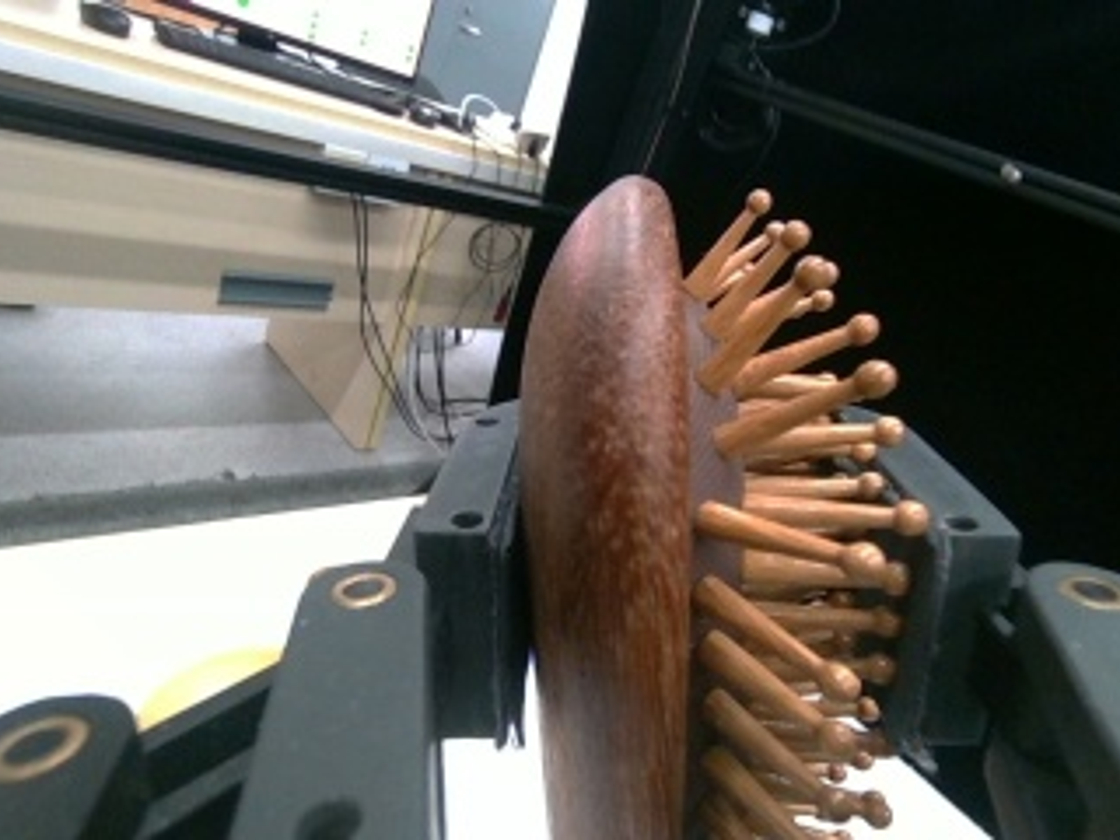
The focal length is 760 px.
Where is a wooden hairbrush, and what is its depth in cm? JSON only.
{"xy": [719, 586], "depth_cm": 8.5}
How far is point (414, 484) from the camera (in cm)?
172.6
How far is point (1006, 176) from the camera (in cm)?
101.7
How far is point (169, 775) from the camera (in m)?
0.065
